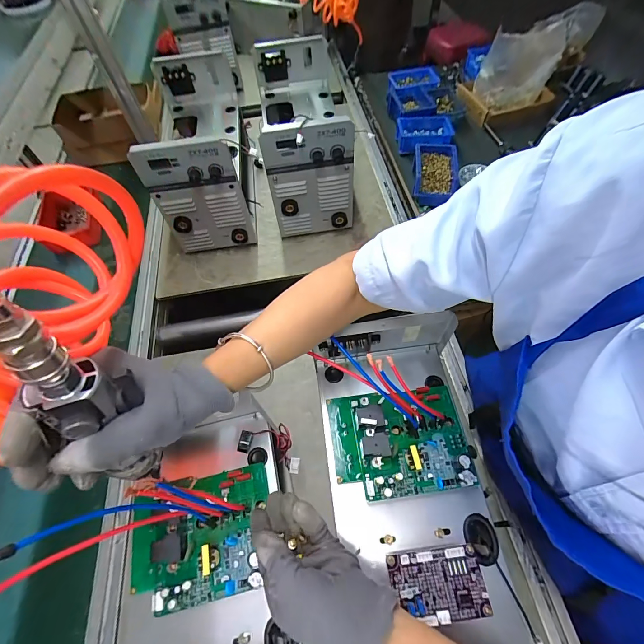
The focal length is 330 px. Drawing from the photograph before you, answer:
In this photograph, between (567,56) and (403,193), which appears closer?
(403,193)

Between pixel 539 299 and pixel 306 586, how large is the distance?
287 mm

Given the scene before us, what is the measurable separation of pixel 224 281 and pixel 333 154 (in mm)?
373

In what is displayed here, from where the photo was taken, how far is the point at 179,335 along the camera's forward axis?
2.465 feet

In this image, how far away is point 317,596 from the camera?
26.0 cm

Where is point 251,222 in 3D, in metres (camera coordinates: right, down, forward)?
(-0.168, -0.238, 0.800)

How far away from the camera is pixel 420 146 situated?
2.861ft

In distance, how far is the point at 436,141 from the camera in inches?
35.25

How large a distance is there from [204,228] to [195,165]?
158mm

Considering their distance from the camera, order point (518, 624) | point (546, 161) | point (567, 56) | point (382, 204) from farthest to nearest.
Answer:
point (567, 56) → point (382, 204) → point (518, 624) → point (546, 161)

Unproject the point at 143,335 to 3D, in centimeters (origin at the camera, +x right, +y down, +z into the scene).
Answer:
(-40.0, 3.1, 74.8)

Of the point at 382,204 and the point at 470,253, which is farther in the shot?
the point at 382,204

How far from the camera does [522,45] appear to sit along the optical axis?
0.98 m

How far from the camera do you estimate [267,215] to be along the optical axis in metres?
0.89

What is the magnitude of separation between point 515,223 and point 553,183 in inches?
1.11

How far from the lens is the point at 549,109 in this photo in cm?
94.0

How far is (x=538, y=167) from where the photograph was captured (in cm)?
19.9

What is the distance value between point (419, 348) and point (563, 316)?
0.27 meters

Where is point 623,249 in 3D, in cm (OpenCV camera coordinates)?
(16.3, -3.9, 18.0)

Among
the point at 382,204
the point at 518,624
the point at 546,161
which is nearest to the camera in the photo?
the point at 546,161

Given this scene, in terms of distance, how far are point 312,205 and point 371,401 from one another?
1.630 ft

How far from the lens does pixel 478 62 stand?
1.12 m

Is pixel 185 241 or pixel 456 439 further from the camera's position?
pixel 185 241
